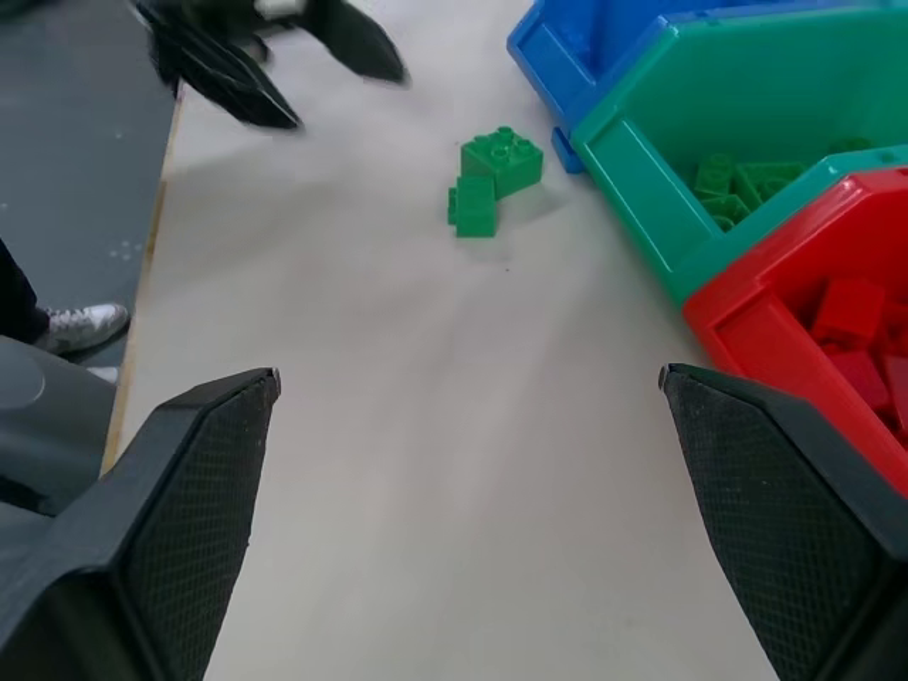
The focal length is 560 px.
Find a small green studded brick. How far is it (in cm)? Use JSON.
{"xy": [471, 199], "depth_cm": 28.5}
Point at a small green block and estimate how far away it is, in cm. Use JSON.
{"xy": [502, 155], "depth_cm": 30.1}
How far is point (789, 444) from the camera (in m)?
0.069
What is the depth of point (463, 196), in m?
0.286
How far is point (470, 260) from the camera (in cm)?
28.1
